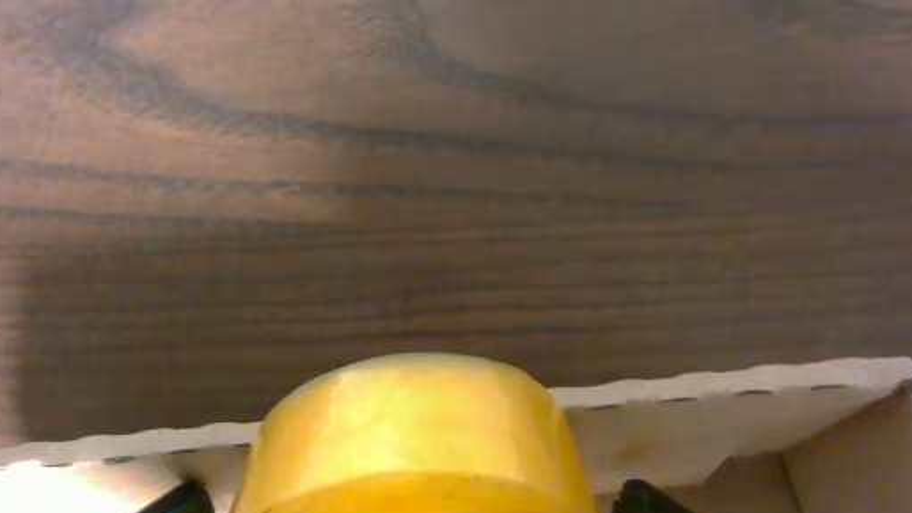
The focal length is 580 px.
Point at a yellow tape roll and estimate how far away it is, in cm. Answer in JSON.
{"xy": [416, 460], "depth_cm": 5.9}
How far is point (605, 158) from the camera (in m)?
0.153
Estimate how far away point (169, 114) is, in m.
0.161
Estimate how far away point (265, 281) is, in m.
0.158
